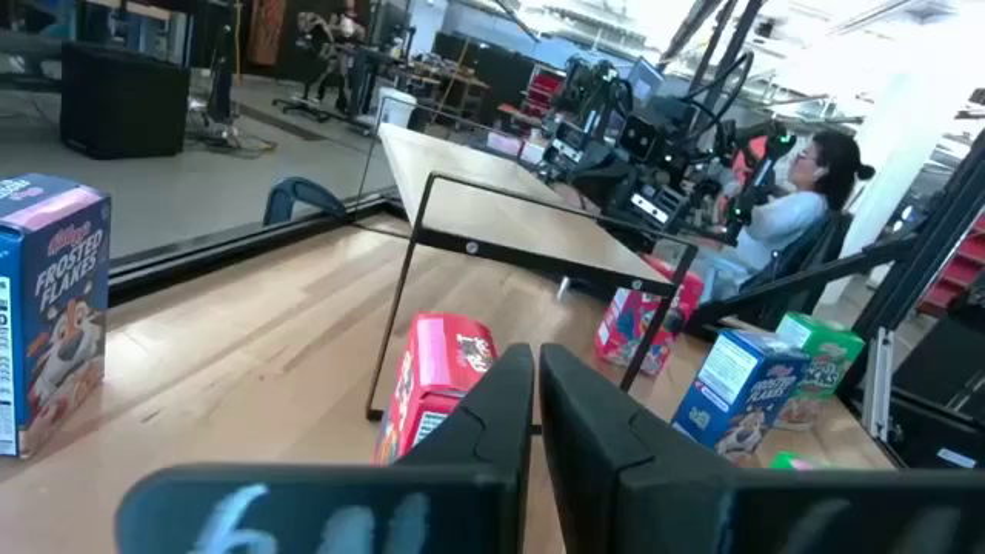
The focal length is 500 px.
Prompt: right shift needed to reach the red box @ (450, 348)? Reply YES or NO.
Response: NO

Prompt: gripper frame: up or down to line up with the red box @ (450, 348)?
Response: down

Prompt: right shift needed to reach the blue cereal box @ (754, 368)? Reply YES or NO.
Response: YES

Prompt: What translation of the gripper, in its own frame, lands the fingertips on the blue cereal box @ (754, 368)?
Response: right 18.9 cm, down 13.9 cm and forward 24.2 cm

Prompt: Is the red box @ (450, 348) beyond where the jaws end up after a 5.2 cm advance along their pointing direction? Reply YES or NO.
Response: YES

